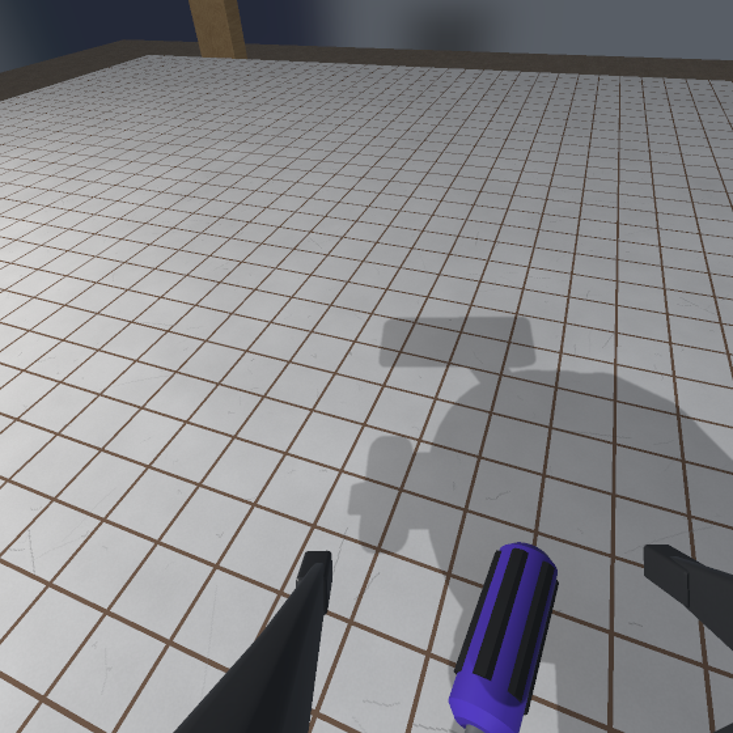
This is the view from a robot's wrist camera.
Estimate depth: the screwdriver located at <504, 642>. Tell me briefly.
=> About 5.2in.
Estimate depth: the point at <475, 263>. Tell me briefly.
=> About 12.4in.
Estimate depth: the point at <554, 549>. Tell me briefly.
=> About 6.8in.
